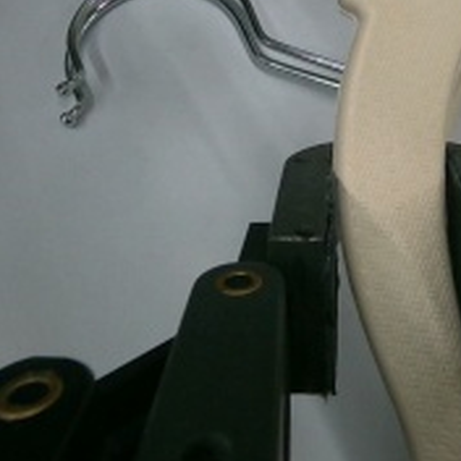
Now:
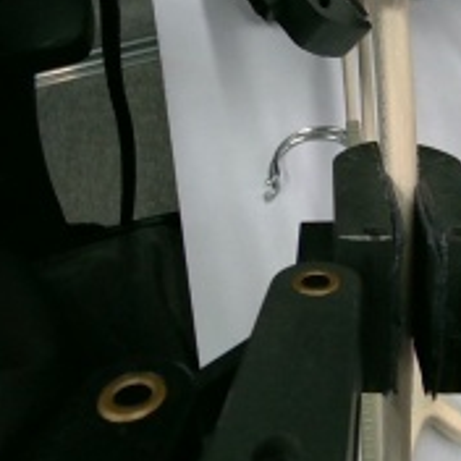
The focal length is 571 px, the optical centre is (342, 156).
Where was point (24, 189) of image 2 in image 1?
out of view
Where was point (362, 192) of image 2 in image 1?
on the gripper
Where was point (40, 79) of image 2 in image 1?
out of view
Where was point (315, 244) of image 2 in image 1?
on the gripper
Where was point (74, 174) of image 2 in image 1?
out of view
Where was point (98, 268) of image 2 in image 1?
out of view
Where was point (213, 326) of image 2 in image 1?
out of view
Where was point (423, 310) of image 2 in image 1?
on the gripper
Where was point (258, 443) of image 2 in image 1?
on the gripper
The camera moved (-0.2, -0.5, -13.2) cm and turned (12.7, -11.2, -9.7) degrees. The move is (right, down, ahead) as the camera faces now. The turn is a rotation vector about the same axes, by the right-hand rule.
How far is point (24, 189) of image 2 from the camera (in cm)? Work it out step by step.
Same point in image 1: out of view, so can't triangulate
Estimated depth ≈ 47.7 cm
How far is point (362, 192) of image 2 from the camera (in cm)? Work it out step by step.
Same point in image 1: it moves with the camera, so can't triangulate
Estimated depth ≈ 9.3 cm
